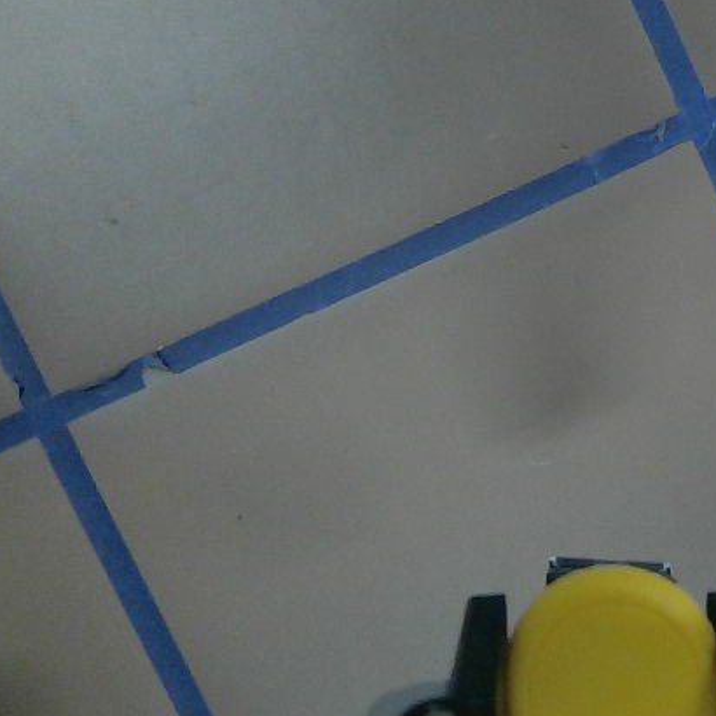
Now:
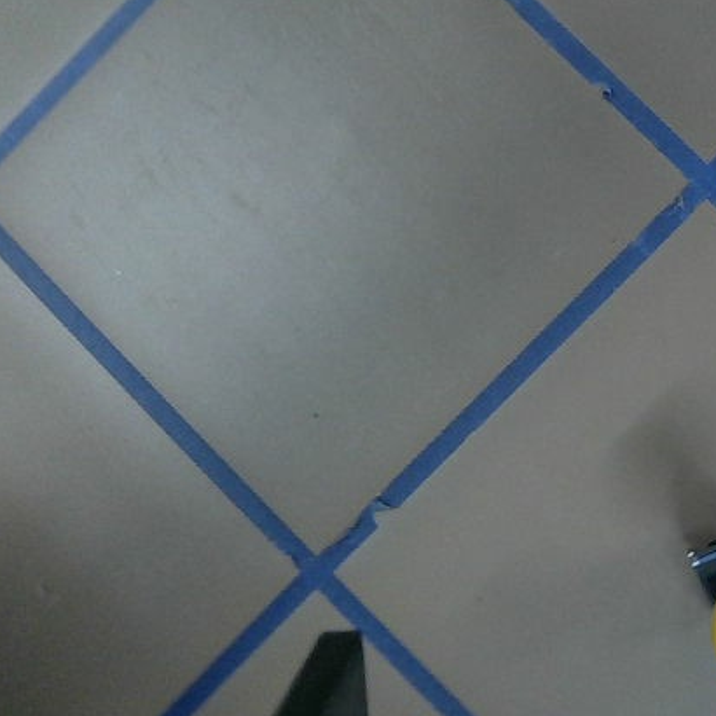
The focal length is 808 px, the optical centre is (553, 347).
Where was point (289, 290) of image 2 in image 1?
[135, 51]
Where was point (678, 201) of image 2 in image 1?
[658, 130]
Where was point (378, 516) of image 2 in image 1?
[149, 374]
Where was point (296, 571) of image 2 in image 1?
[18, 407]
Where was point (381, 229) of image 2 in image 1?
[282, 20]
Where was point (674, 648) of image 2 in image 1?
hidden
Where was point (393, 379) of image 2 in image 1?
[230, 213]
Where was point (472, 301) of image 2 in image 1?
[365, 153]
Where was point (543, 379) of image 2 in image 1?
[418, 282]
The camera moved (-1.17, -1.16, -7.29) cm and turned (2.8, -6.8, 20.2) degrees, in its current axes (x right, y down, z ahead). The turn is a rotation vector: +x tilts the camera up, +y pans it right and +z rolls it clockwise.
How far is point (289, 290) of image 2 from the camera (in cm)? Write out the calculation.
Match in image 1: (135, 51)
Lens distortion: small
Corrected for the turn = (135, 51) rotated by (-2.8, 6.8, -20.2) degrees = (189, 244)
Disparity in x = 189 - 289 = -100 px
Pixels from centre = 189 - 553 = -364 px
Depth = (focal length * move right - pixels from centre * move ahead) / disparity = (808 * (-1.17) - (-364) * (-7.29)) / (-100) = (-945.36 - 2653.56) / (-100) = -3598.92 / (-100) = 36.0 cm
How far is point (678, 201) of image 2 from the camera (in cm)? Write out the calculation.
Match in image 1: (658, 130)
Lens distortion: small
Corrected for the turn = (658, 130) rotated by (-2.8, 6.8, -20.2) degrees = (678, 128)
Disparity in y = 128 - 201 = -73 px
Pixels from centre = 128 - 347 = -219 px
Depth = (focal length * move down - pixels from centre * move ahead) / disparity = (808 * (-1.16) - (-219) * (-7.29)) / (-73) = (-937.28 - 1596.51) / (-73) = -2533.79 / (-73) = 34.7 cm
